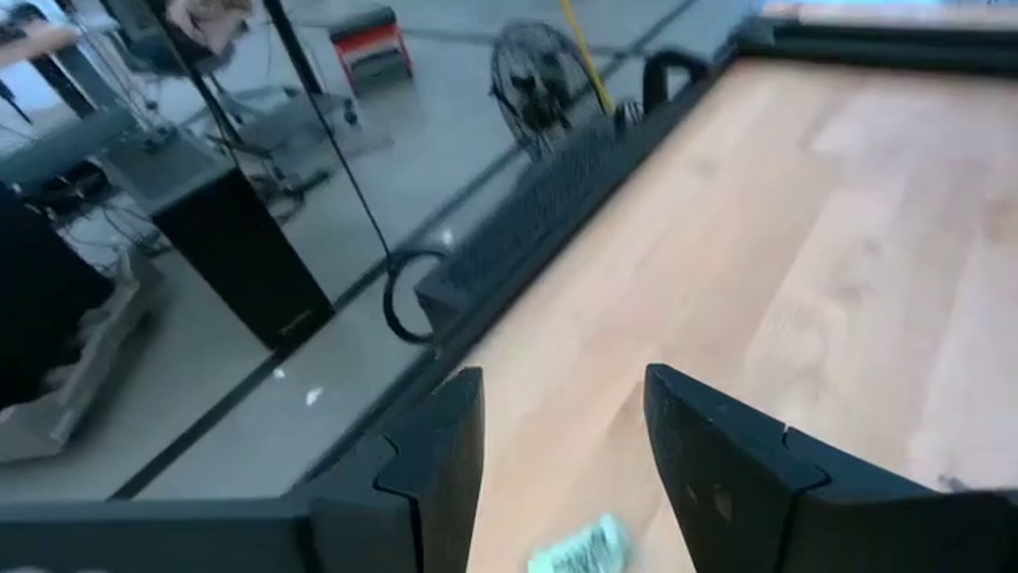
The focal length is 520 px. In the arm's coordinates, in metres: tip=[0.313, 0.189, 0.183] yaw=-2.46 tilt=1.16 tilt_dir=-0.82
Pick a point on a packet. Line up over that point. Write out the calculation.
Packet: pixel (576, 548)
Going straight down, the gripper lands: below the image
Error right in the image: about -0.013 m
Error up in the image: about 0.035 m
Image right, in the arm's axes = (cos(yaw), sin(yaw)) = (cos(-2.46), sin(-2.46)) = (-0.777, -0.630)
Image up, in the arm's axes = (-sin(yaw), cos(yaw)) = (0.630, -0.777)
Move = error right * image right + error up * image up = -0.013 * (-0.777, -0.630) + 0.035 * (0.630, -0.777) = (0.032, -0.019) m
New position = tip + move = (0.313, 0.189) + (0.032, -0.019) = (0.345, 0.170) m
Distance to move = sqrt(0.032^2 + (-0.019)^2) = 0.037 m
Already lined up (within 0.02 m)? 0.037 >= 0.02, so no
